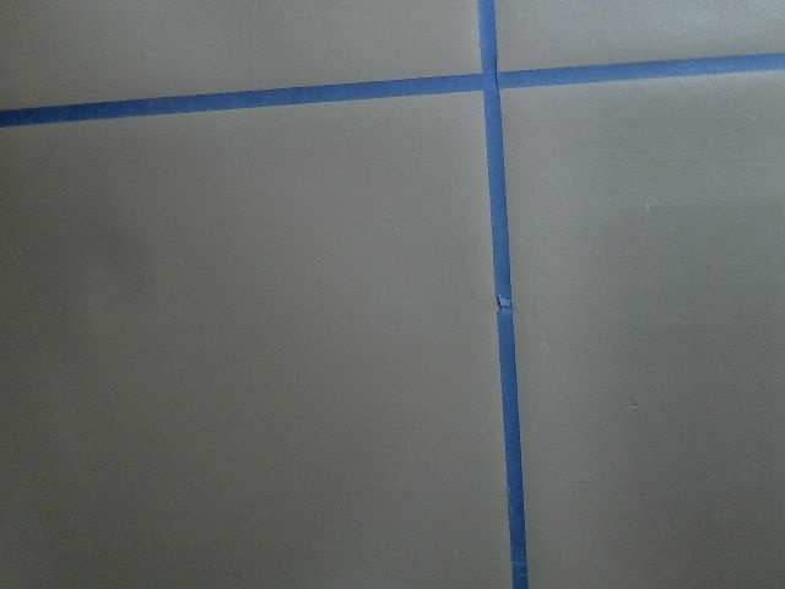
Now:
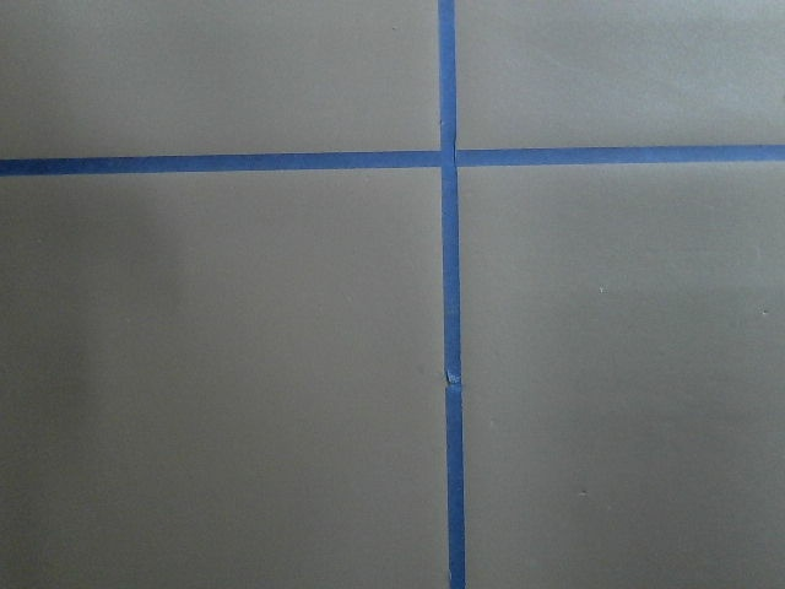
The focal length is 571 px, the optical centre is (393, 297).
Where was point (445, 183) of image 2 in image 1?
[488, 106]
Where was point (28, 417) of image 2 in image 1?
[90, 362]
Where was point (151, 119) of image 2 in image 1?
[188, 57]
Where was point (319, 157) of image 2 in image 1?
[360, 87]
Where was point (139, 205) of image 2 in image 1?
[182, 146]
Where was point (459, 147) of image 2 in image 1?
[500, 69]
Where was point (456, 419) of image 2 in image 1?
[509, 341]
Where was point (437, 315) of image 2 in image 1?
[485, 241]
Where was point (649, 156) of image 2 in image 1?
[691, 68]
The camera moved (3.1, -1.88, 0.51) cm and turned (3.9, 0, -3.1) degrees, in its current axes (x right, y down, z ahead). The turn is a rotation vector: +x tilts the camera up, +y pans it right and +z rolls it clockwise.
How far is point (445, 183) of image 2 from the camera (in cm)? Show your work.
In image 1: (488, 106)
Lens distortion: small
With the camera's turn undone = (488, 106) rotated by (-3.9, 0, 3.1) degrees = (495, 154)
Parallax in x = 495 - 445 = 50 px
Pixels from centre = 495 - 393 = 102 px
Depth = (focal length * move right - pixels from centre * move ahead) / parallax = (571 * 3.1 - 102 * 0.51) / 50 = (1770.1 - 52.02) / 50 = 1718.08 / 50 = 34.4 cm
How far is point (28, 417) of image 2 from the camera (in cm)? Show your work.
In image 1: (90, 362)
Lens distortion: small
With the camera's turn undone = (90, 362) rotated by (-3.9, 0, 3.1) degrees = (83, 385)
Parallax in x = 83 - 28 = 55 px
Pixels from centre = 83 - 393 = -310 px
Depth = (focal length * move right - pixels from centre * move ahead) / parallax = (571 * 3.1 - (-310) * 0.51) / 55 = (1770.1 - (-158.1)) / 55 = 1928.2 / 55 = 35.1 cm
